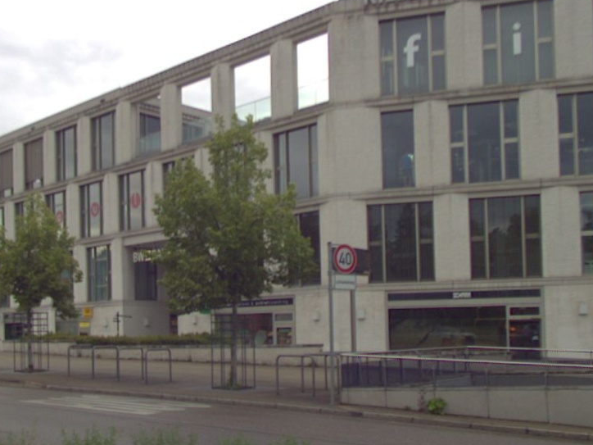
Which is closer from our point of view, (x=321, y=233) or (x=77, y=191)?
(x=321, y=233)

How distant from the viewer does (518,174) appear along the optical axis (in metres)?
36.1

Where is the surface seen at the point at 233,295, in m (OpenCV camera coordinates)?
(-1.57, 1.75, 20.26)

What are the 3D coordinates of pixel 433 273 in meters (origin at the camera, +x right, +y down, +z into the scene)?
(5.71, 2.15, 36.23)

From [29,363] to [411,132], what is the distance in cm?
1892

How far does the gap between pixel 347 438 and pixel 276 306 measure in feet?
85.9

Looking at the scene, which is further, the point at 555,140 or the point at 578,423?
the point at 555,140

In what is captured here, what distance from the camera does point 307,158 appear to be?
38502 millimetres

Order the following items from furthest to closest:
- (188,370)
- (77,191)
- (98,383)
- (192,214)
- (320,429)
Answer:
(77,191)
(188,370)
(98,383)
(192,214)
(320,429)

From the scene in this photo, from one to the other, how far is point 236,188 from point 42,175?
1479 inches

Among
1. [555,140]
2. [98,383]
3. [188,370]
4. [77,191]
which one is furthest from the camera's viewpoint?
[77,191]

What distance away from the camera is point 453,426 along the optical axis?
14356mm

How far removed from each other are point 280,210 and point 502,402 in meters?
6.77

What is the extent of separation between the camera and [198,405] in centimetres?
1700

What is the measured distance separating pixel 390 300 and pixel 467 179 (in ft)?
19.1

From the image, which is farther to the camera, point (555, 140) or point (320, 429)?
point (555, 140)

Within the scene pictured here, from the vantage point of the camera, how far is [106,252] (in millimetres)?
48769

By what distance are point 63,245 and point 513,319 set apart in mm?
19306

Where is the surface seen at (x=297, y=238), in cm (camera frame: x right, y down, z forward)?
(-2, 39, 2027)

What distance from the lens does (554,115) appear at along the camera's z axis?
35877 mm

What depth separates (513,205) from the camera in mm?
37070

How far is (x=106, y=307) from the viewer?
4790 centimetres

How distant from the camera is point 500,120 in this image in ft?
120
